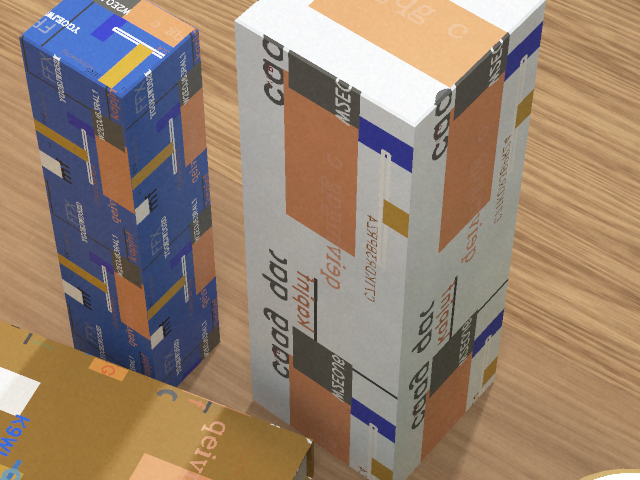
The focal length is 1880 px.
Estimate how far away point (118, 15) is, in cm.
62.7
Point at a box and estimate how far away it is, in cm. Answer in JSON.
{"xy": [127, 181], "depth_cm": 64.0}
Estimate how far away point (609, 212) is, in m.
1.863
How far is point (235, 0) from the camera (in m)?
2.044
